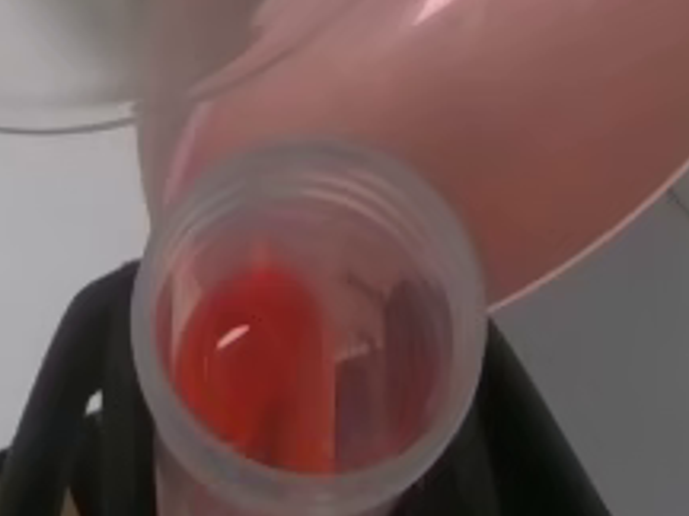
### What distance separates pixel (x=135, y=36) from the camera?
The depth is 254 millimetres.

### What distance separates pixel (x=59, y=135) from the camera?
The depth is 266 millimetres.

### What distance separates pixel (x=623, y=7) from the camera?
The depth is 271 millimetres.

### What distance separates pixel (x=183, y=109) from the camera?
The depth is 183 millimetres.

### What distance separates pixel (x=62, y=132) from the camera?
The depth is 260 millimetres.

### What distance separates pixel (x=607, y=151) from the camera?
The depth is 285 millimetres.

